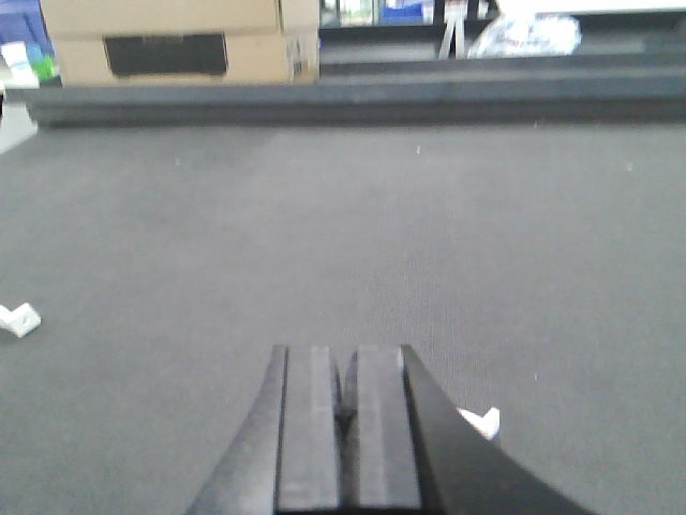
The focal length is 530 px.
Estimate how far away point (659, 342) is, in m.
0.468
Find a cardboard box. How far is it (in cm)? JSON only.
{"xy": [70, 18], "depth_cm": 98.0}
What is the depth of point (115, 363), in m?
0.506
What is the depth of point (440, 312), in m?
0.527
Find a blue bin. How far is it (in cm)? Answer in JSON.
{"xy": [27, 29], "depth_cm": 159.0}
